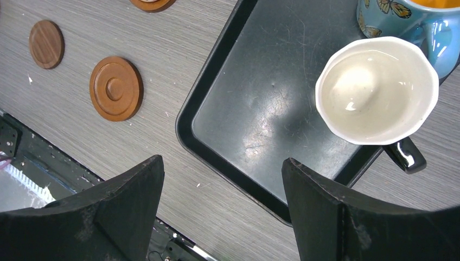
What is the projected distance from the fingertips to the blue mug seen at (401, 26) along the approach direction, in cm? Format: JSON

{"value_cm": 11.1}

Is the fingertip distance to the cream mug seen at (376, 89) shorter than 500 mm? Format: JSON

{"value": true}

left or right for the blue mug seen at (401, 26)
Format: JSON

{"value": "right"}

